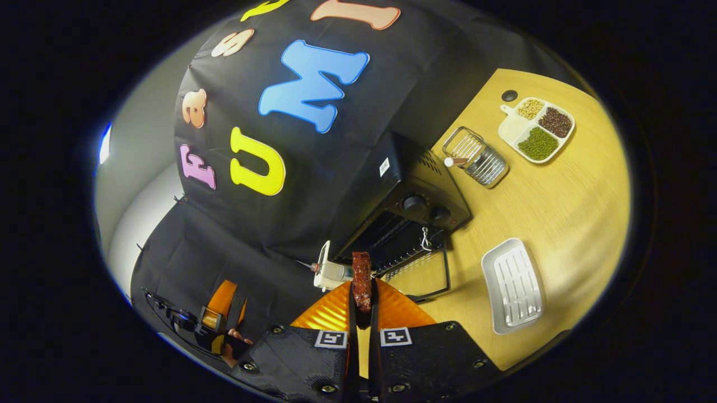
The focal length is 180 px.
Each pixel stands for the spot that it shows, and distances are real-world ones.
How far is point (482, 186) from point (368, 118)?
378 mm

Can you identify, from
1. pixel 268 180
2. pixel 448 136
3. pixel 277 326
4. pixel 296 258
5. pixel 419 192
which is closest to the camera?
pixel 277 326

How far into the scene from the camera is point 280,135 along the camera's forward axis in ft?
1.762

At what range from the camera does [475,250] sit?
10.42 inches

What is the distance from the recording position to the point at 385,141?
392 mm

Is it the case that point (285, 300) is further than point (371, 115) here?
Yes

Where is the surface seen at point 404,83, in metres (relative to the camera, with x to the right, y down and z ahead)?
(0.123, -0.387, 0.375)

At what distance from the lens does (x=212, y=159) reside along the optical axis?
61.8 centimetres

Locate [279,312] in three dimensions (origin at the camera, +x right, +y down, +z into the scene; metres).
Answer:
(-0.556, 0.832, 0.933)

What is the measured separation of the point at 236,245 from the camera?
0.804 meters

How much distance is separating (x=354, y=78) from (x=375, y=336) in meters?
0.580

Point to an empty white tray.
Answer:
[512,286]

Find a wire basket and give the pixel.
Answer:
[477,158]

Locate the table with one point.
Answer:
(566, 212)

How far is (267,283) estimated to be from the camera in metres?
0.876

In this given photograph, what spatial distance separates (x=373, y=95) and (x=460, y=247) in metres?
0.490

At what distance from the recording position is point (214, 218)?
2.436 feet

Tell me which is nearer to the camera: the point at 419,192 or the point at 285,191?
the point at 419,192

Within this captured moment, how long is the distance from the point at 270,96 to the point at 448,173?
0.610m

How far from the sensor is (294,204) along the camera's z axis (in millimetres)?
757

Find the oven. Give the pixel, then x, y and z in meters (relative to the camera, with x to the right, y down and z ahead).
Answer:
[411,196], at (0.079, -0.016, 0.264)
